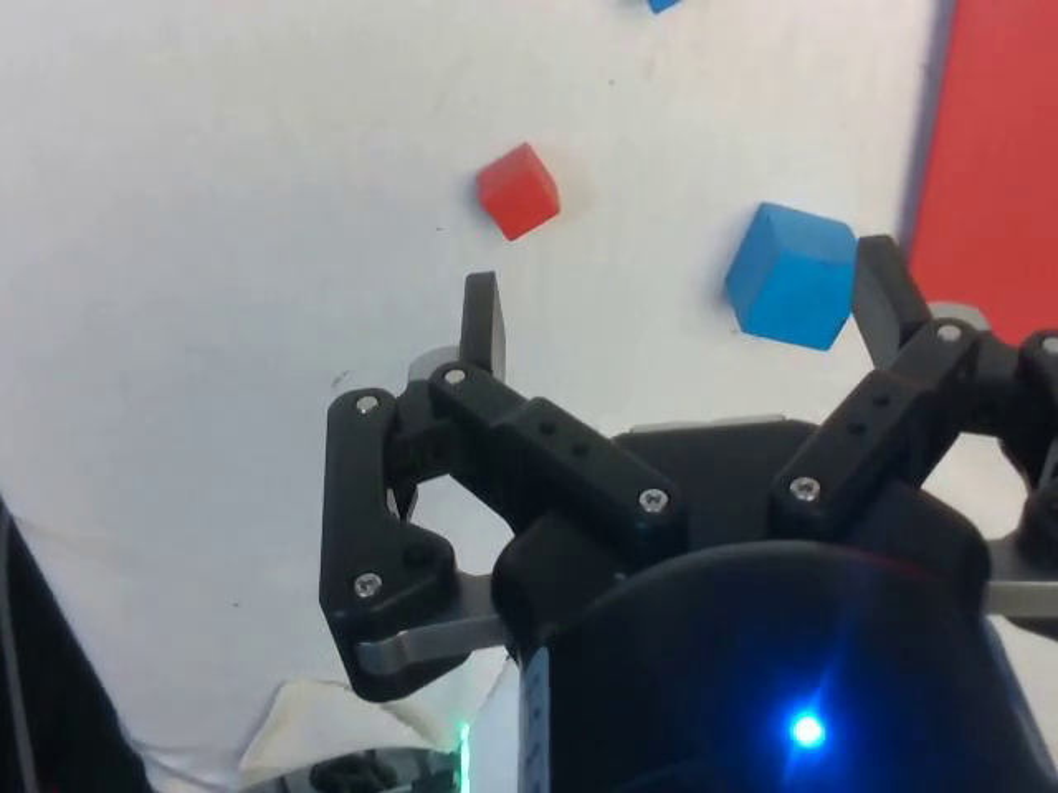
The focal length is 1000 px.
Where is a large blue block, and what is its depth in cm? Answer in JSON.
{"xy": [792, 276], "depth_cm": 48.0}
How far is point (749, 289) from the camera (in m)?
0.501
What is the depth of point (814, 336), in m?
0.502
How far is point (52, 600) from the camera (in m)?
0.695
